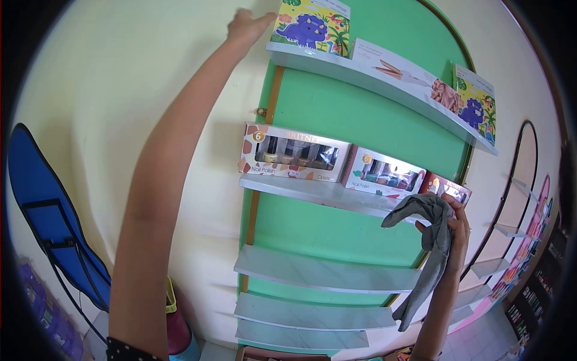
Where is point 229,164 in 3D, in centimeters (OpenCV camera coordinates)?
(-14.8, -5.6, 43.6)

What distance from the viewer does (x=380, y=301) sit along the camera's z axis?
0.593m

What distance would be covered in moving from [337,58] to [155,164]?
287 mm

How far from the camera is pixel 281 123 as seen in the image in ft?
1.296

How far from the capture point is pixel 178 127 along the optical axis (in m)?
0.148

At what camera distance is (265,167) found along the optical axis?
0.337 meters

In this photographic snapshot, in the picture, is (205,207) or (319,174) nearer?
(319,174)

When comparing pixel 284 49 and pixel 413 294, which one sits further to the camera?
pixel 284 49

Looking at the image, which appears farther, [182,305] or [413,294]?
[182,305]

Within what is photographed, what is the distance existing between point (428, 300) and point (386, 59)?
43.7 cm

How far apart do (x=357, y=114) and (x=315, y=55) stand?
189 mm

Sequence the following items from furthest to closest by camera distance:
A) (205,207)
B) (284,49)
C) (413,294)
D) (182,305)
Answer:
(182,305) → (205,207) → (284,49) → (413,294)

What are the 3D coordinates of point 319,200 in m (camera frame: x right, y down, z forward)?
(0.051, 0.023, 0.320)

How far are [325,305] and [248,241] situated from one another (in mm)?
384

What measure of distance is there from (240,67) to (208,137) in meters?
0.186

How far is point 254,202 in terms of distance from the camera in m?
0.448

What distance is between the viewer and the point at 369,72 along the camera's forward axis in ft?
0.794

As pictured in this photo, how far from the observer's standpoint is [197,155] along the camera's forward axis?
1.393ft

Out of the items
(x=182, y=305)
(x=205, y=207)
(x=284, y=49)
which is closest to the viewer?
(x=284, y=49)

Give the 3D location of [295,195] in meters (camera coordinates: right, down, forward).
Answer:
(0.009, 0.014, 0.319)

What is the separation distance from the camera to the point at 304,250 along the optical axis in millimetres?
500

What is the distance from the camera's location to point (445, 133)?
36.1cm

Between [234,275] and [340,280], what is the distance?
0.353 metres
